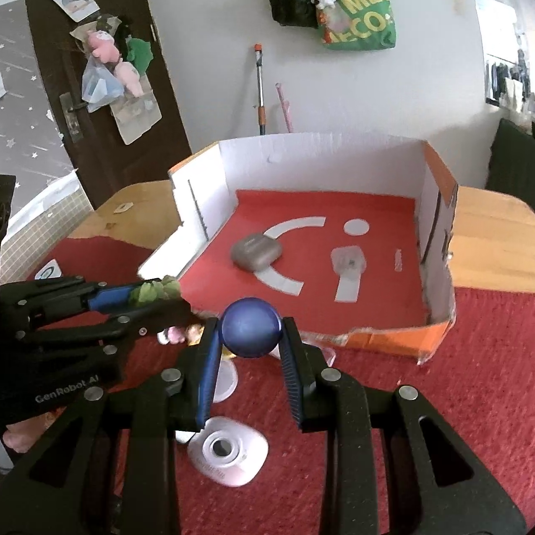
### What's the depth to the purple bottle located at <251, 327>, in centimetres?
10.7 cm.

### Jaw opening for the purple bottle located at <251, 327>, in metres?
It's about 0.026 m across.

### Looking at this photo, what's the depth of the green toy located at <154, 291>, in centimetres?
It's 16.4 cm away.

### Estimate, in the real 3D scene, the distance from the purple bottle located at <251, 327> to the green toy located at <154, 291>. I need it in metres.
About 0.086 m apart.

